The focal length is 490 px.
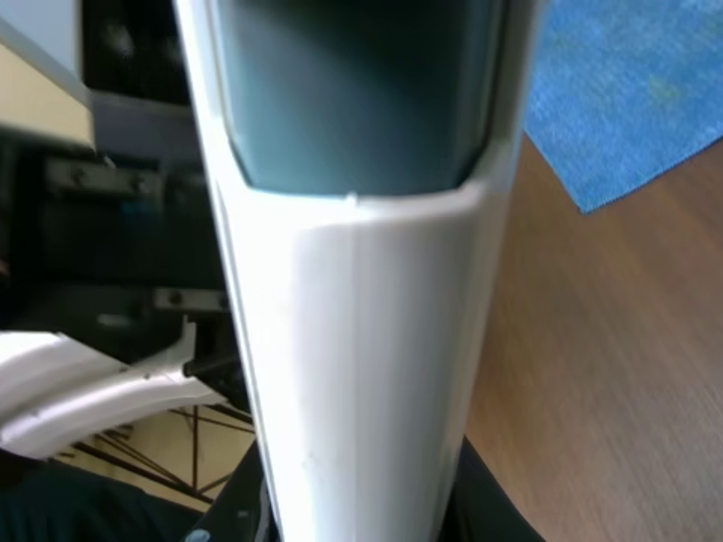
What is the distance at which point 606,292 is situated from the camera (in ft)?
1.26

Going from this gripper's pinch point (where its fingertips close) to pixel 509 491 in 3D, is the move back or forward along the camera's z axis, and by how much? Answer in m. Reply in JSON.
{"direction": "forward", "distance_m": 0.257}

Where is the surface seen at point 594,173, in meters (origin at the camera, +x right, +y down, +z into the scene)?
(0.207, -0.087, 0.440)

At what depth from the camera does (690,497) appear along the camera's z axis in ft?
0.97

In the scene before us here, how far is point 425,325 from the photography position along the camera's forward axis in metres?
0.05

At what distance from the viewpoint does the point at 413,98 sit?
0.04 metres

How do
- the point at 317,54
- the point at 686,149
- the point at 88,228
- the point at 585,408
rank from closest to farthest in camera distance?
the point at 317,54 < the point at 88,228 < the point at 585,408 < the point at 686,149

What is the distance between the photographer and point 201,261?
19.8 centimetres

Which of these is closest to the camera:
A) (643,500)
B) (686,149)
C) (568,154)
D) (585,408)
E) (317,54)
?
(317,54)

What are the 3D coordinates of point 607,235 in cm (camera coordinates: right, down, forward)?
(20.3, -2.9, 40.8)

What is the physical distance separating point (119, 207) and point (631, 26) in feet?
1.73

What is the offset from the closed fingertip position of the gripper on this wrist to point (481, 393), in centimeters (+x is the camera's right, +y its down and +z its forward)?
(9.9, 7.0, 30.6)

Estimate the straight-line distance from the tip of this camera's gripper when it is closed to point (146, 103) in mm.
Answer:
142

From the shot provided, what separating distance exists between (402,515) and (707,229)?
0.39m

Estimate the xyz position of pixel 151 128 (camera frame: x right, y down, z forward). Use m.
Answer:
(-0.078, -0.053, 0.182)

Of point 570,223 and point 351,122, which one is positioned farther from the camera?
point 570,223

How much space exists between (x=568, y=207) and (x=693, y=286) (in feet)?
0.41

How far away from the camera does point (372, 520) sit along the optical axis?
0.07 metres

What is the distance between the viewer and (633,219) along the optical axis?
1.318 feet

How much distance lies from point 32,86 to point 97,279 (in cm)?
125.3

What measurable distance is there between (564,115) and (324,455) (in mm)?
509

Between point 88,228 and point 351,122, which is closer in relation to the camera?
point 351,122

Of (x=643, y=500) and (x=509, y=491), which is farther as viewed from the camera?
(x=509, y=491)

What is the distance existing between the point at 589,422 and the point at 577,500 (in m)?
0.05

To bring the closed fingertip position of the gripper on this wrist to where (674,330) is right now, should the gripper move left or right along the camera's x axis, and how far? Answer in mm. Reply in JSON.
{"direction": "right", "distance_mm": 220}

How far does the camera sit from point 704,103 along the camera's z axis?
41.2 centimetres

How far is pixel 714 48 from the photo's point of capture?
43.1cm
